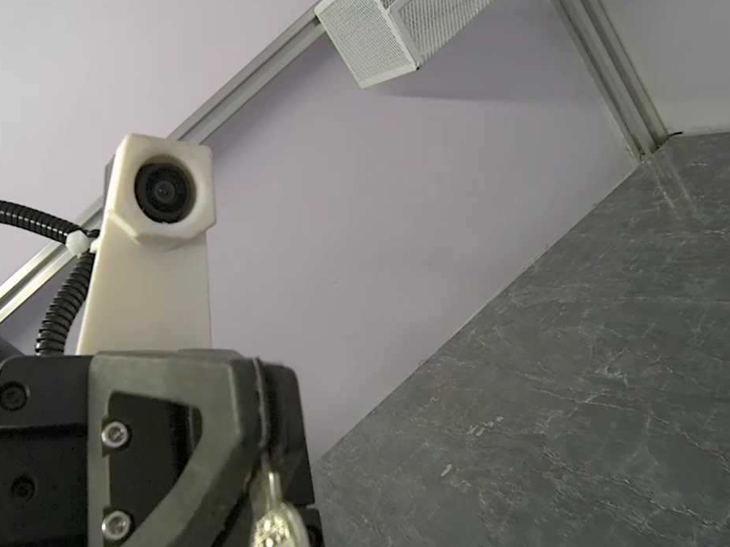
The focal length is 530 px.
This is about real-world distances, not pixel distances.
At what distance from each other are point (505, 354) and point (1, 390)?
0.539m

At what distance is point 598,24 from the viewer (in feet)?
2.475

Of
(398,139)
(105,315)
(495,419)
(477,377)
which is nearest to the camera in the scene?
(105,315)

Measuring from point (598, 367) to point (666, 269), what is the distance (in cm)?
12.3

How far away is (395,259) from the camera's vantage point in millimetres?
719

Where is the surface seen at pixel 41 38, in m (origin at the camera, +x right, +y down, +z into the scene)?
(-0.361, -0.248, 0.542)

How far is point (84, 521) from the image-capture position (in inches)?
5.38

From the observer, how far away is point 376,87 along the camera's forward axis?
26.93 inches

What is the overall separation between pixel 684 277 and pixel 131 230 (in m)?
0.523

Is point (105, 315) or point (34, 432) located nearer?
point (34, 432)

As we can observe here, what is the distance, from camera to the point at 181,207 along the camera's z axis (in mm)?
178

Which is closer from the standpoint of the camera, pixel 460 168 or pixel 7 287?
pixel 7 287

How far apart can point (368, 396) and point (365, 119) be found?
1.115 ft

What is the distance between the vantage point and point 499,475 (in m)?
0.478

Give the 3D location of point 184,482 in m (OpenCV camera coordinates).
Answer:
(-0.037, 0.040, 0.102)

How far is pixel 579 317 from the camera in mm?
584

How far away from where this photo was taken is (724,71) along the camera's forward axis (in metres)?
0.682

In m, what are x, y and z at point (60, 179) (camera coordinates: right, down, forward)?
(-0.355, -0.104, 0.565)

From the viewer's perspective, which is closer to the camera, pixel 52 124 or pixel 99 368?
pixel 99 368

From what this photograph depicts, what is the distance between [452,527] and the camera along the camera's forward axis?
18.24 inches

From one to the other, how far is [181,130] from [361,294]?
0.298 metres

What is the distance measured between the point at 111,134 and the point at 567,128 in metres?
0.590

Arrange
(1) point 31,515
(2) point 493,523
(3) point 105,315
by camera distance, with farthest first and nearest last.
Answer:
(2) point 493,523 > (3) point 105,315 > (1) point 31,515
